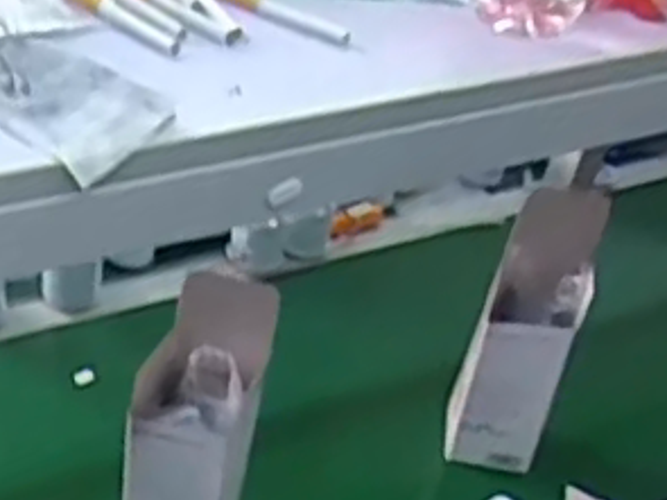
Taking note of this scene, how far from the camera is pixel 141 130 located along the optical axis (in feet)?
1.842

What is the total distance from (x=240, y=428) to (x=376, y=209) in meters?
0.447

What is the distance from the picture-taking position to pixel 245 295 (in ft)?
2.832

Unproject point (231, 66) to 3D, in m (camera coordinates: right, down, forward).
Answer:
(-0.050, -0.089, 0.623)

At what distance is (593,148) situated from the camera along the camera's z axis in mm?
1346

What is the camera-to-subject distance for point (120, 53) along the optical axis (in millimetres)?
620

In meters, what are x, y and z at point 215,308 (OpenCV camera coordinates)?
(-0.080, 0.040, 0.862)

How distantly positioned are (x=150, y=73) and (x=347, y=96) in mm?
95

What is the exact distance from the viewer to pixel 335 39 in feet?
2.165

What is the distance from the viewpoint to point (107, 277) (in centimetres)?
118.5

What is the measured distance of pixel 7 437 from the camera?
1.131m

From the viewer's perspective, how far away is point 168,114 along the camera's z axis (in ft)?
1.875

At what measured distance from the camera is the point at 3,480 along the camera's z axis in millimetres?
1130

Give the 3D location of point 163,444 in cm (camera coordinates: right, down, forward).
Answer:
(-11.8, 13.5, 86.9)

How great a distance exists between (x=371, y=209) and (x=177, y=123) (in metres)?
0.712

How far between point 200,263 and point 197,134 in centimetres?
64.1
